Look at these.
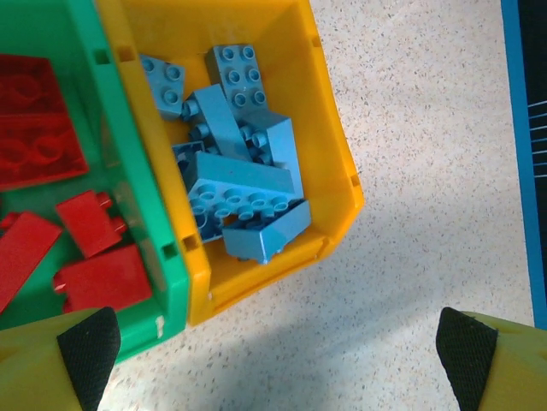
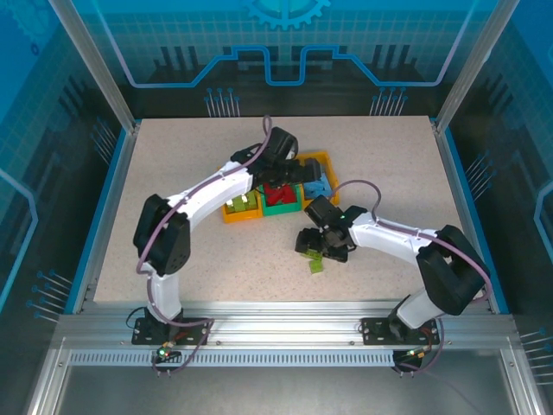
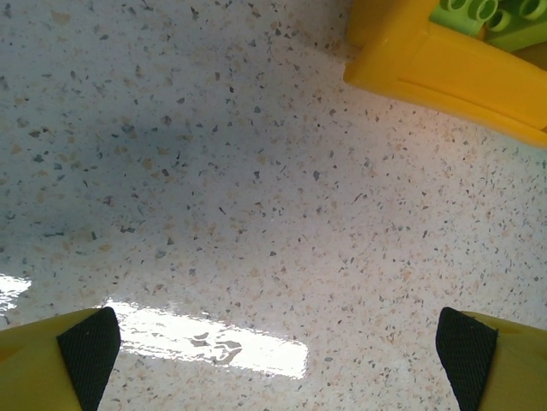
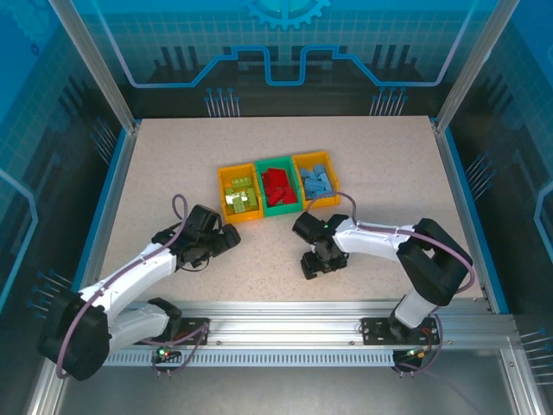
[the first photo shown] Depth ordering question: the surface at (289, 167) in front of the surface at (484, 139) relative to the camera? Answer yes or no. Yes.
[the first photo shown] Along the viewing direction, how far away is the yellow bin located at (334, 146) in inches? Looks like 8.2 inches.
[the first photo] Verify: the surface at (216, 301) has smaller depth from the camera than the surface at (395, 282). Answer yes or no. Yes.
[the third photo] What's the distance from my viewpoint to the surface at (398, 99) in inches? Somewhere near 5.2 inches.
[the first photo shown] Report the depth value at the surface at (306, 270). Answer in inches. Approximately 11.2 inches.
